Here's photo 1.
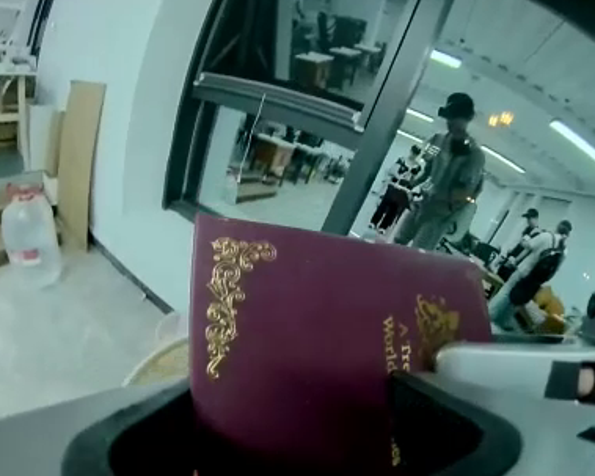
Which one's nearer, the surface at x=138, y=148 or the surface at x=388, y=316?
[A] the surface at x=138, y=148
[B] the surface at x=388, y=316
B
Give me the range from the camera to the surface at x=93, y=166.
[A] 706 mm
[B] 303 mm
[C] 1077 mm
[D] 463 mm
C
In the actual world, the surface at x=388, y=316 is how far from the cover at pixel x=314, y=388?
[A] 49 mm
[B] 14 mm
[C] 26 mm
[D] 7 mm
A
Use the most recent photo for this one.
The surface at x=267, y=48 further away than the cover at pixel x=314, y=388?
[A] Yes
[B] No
A
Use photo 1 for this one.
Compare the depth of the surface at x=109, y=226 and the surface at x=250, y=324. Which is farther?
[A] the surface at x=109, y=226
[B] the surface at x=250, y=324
A
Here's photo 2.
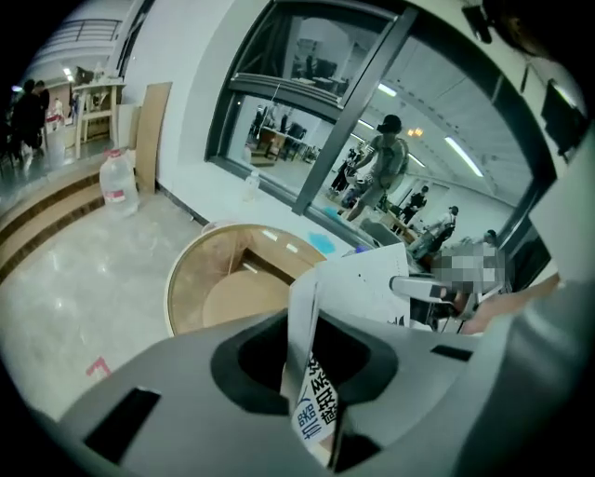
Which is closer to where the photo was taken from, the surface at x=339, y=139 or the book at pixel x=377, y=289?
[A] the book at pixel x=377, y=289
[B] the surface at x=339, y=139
A
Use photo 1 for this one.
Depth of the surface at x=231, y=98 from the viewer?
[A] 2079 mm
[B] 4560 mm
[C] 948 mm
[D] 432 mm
C
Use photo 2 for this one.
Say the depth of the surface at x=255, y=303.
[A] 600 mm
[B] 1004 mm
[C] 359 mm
A
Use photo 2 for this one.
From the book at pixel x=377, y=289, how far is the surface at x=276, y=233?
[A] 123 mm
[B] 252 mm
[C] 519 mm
C
